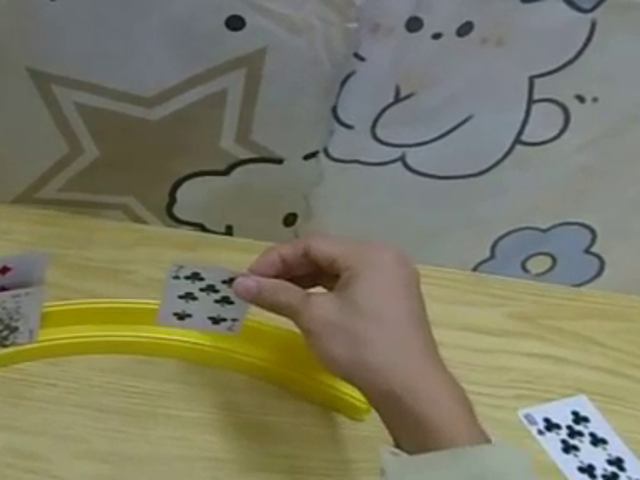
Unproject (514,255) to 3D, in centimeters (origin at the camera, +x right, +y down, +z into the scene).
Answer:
(14.4, 1.2, 73.2)

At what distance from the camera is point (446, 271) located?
72.3 cm

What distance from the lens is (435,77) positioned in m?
0.603

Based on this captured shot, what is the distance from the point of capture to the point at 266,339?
576 mm

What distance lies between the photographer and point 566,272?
0.742m

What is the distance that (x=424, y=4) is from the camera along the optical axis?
21.97 inches

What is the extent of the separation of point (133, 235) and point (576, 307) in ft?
1.133

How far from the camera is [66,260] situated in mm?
611

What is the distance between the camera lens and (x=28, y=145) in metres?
0.591

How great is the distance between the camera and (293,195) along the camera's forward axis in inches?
26.07

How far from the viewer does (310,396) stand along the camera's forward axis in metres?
0.591

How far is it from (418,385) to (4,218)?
36.1 cm

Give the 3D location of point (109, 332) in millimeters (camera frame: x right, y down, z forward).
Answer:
(-137, 71, 549)

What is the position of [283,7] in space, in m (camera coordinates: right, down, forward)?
(-0.021, -0.164, 0.534)
